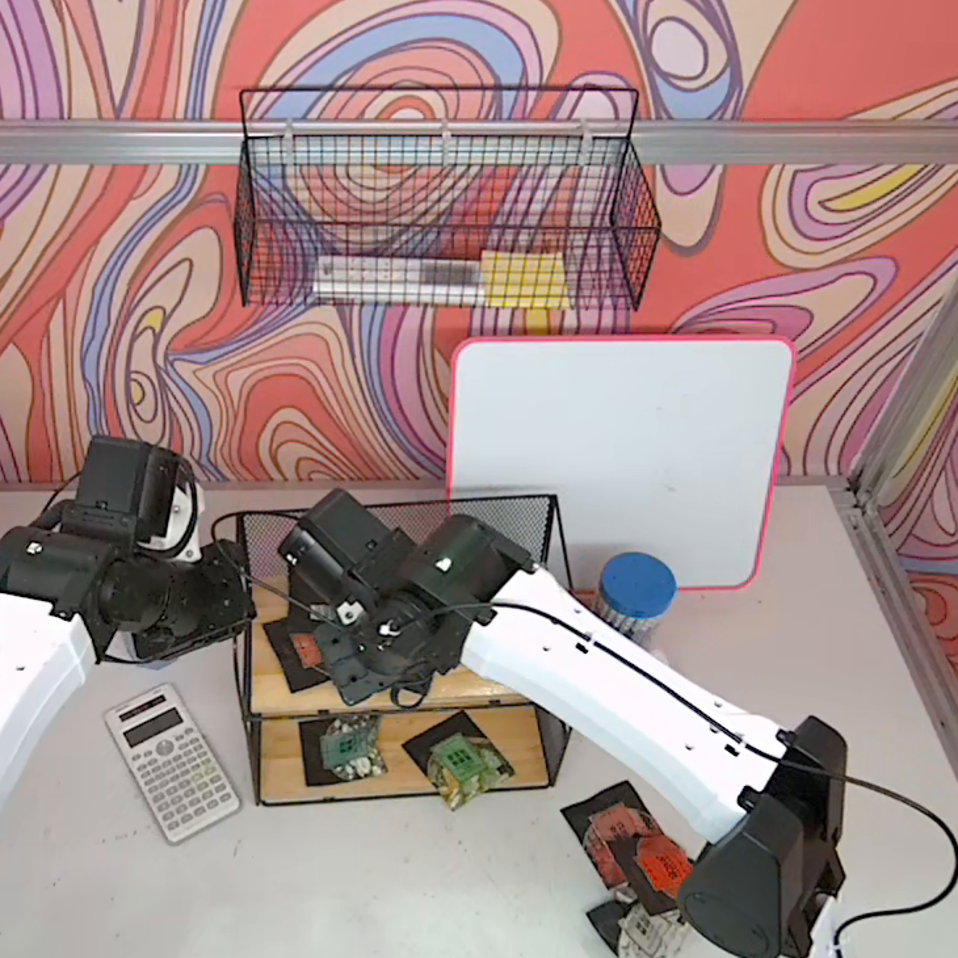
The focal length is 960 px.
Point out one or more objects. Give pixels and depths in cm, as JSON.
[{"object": "white scientific calculator", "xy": [167, 756], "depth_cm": 97.1}, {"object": "white strip box in basket", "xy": [340, 284], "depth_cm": 83.6}, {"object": "white board pink frame", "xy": [676, 452], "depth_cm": 99.8}]
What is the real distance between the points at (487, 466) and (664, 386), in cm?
19.2
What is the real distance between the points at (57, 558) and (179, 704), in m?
0.478
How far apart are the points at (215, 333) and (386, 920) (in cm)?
65.9
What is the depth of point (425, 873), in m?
0.904
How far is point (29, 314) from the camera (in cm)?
107.6
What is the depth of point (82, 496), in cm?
61.5
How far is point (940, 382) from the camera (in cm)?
111.5
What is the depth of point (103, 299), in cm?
106.5
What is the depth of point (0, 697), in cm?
49.5
